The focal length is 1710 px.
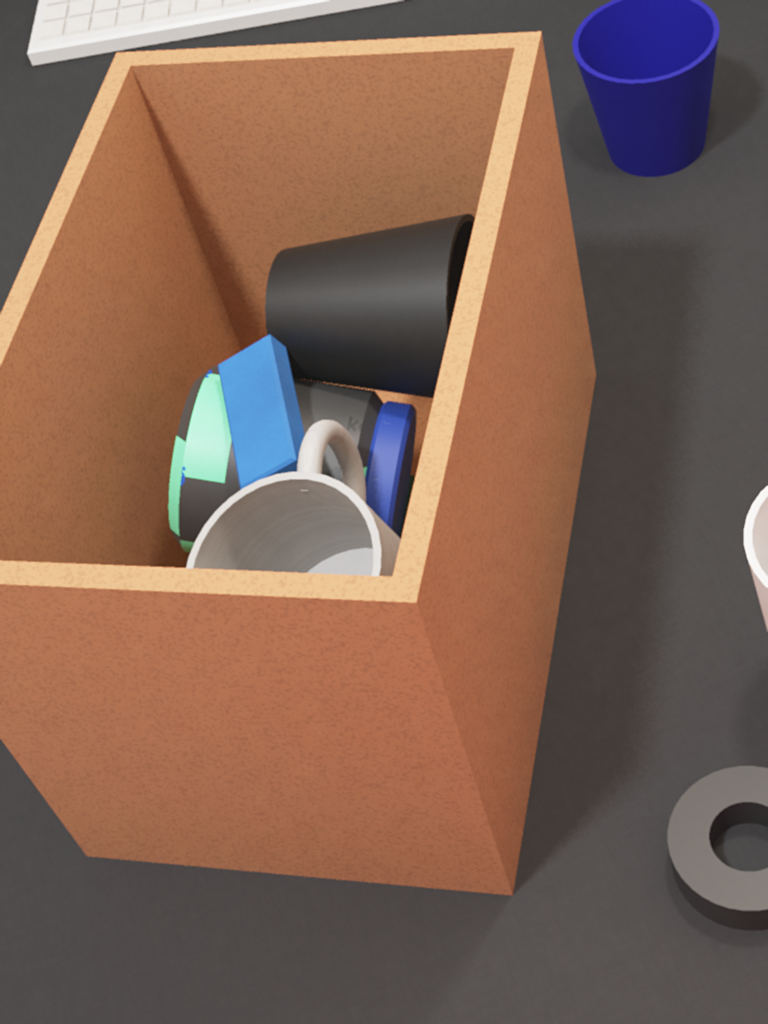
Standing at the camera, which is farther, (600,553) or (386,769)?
(600,553)

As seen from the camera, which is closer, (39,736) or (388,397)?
(39,736)

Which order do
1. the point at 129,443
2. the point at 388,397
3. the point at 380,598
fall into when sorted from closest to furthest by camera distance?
the point at 380,598
the point at 129,443
the point at 388,397

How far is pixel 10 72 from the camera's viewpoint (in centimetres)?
119.2

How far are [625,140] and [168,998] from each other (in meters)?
0.534

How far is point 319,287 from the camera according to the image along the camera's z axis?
749 mm

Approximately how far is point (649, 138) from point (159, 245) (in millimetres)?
305

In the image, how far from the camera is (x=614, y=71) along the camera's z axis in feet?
3.275

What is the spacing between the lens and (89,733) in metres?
0.688

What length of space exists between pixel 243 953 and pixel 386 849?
82 millimetres

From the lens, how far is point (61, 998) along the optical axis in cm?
74.7

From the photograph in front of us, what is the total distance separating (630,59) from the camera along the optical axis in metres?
0.998

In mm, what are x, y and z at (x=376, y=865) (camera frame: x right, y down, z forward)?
(-3, 152, 736)

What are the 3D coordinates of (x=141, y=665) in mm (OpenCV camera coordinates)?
(-90, 57, 635)

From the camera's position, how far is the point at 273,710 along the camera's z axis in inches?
25.31

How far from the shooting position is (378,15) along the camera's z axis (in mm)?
1145

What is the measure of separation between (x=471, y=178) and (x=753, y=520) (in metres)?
0.219
